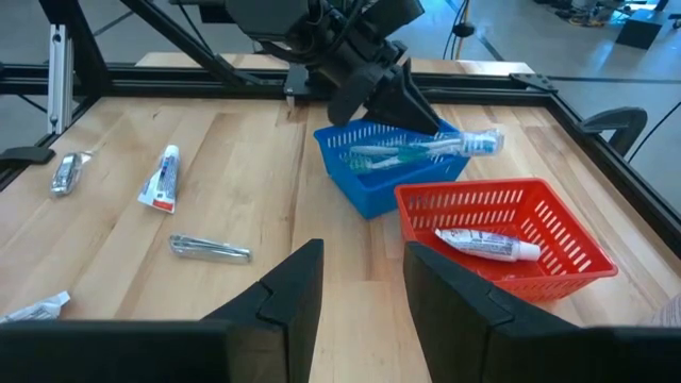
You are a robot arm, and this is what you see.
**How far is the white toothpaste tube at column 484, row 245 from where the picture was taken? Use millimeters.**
320

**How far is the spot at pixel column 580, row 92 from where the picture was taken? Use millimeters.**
2383

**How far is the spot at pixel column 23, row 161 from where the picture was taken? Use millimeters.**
421

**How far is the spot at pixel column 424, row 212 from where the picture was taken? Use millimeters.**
344

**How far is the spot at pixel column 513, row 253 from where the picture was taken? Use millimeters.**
317

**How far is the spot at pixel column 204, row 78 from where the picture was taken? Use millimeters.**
572

